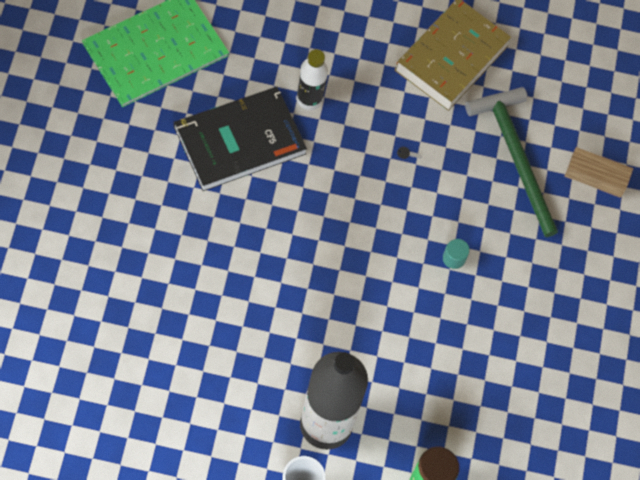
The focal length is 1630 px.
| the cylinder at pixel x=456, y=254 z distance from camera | 2.81 m |
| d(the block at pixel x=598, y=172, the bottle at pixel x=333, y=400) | 0.74 m |
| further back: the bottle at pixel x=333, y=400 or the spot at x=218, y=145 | the spot at x=218, y=145 |
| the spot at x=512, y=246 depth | 2.87 m |
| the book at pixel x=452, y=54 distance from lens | 2.97 m |
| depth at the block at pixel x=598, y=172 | 2.90 m |
